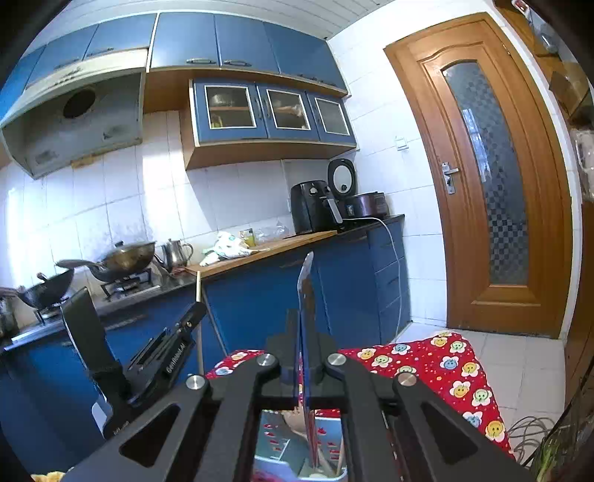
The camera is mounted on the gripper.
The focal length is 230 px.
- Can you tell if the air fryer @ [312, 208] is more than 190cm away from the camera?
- No.
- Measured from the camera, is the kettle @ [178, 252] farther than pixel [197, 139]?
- Yes.
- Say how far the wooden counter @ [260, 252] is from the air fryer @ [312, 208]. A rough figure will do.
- Around 51cm.
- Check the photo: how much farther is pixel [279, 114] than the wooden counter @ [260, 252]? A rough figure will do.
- Around 29cm.
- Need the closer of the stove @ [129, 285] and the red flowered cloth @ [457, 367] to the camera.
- The red flowered cloth.
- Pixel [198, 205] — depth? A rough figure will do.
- Around 114cm.
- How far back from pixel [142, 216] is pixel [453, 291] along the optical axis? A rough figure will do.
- Around 20cm.
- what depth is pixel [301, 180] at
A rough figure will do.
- Around 152cm.
